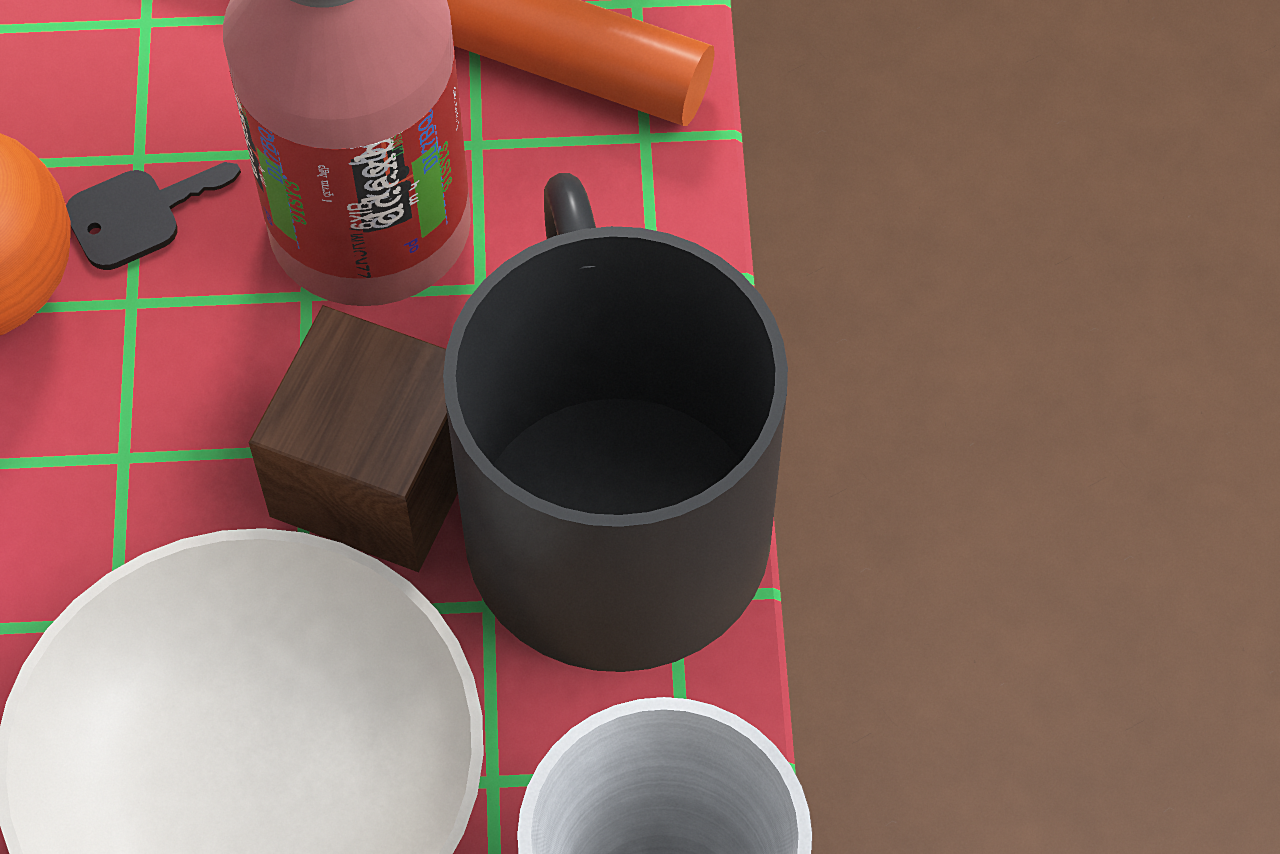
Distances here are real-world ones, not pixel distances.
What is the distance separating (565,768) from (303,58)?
0.190 meters

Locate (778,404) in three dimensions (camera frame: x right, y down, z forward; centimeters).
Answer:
(3.3, -0.5, 60.7)

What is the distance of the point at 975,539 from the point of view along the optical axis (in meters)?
1.730

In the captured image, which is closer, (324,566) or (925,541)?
(324,566)

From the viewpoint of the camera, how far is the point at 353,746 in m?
0.654

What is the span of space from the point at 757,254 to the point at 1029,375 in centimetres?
21.4

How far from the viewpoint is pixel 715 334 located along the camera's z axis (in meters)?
0.653

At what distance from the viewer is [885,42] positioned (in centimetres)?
192.7

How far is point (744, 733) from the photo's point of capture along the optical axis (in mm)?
576

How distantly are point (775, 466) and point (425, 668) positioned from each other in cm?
10.5

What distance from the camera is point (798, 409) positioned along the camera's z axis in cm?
177.8

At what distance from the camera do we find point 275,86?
64.0 centimetres

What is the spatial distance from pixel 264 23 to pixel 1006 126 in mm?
1313

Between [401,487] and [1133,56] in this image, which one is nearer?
[401,487]

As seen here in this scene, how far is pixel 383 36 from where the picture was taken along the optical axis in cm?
63.5

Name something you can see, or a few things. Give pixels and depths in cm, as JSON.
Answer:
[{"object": "block", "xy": [360, 440], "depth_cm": 65.1}]

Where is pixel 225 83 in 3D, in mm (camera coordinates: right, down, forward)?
(-123, -102, 758)

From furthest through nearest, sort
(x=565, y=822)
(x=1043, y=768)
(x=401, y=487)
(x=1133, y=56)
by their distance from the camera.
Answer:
(x=1133, y=56) > (x=1043, y=768) > (x=401, y=487) > (x=565, y=822)
